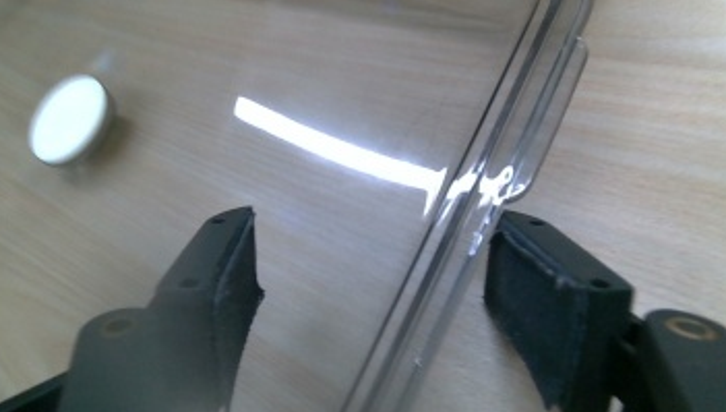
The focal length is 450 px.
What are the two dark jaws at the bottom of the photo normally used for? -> Gripping and holding objects
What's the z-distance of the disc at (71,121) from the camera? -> 16.2cm
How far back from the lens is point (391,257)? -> 12.0cm
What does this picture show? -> A gripper's two dark jaws are on either side of the edge of a clear plastic object on a light wood-look surface, with a small round white item nearby.
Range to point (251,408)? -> 11.1cm
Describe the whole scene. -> Two dark gripper jaws reach in from the bottom of the view, one on each side of the edge of a clear, shiny plastic object. The plastic rests on a light wood-grain surface and catches a bright streak of reflected light. A small round white piece with a dark rim is at the upper left.
